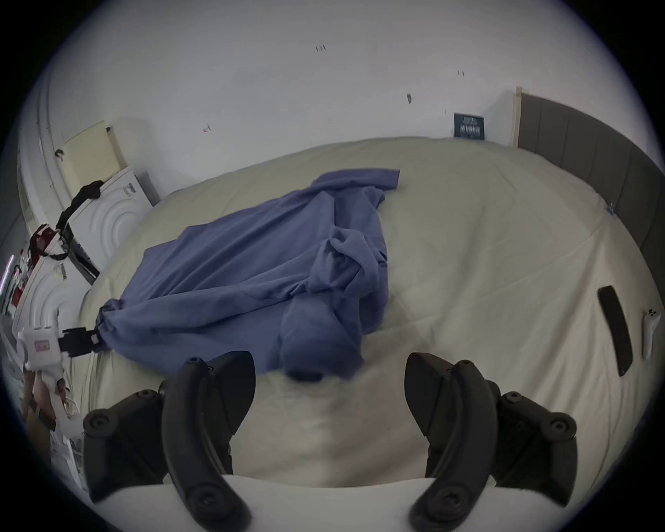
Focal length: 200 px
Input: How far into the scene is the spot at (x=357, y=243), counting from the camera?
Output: Approx. 19.1 centimeters
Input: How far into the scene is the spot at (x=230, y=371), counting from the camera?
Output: Approx. 8.7 centimeters
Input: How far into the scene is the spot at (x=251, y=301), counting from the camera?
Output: Approx. 19.0 centimeters
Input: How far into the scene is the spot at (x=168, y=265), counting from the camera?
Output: Approx. 30.4 centimeters
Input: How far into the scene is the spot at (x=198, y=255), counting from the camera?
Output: Approx. 27.2 centimeters
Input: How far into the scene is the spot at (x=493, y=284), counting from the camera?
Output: Approx. 16.7 centimeters
